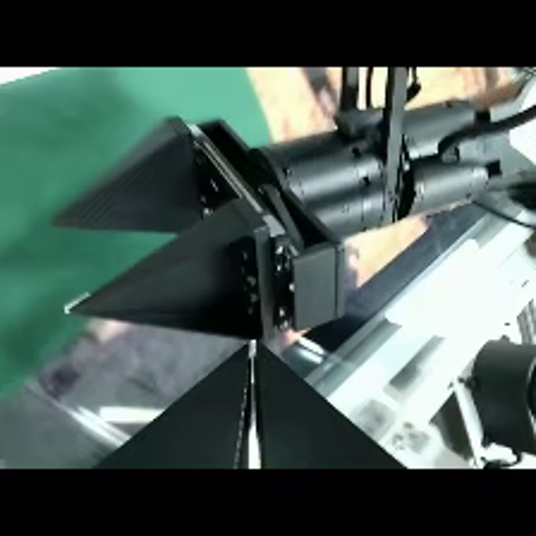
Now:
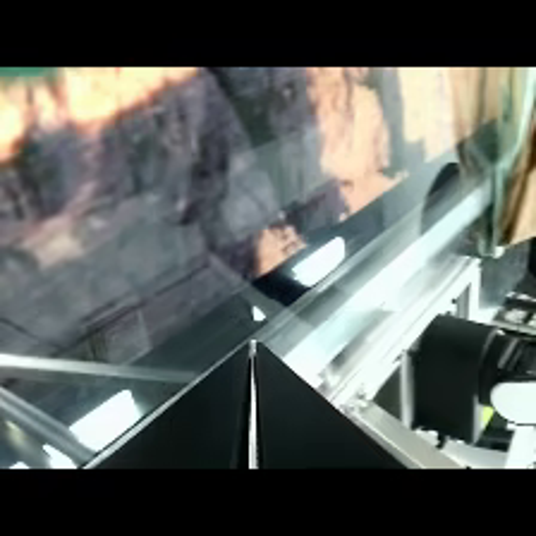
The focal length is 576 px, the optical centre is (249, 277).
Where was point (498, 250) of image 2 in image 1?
out of view
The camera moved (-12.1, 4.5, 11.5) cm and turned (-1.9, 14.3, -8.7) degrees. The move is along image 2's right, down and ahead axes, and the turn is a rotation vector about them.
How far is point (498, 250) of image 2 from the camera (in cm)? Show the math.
Match in image 1: out of view, so can't triangulate
Estimated depth ≈ 87.6 cm
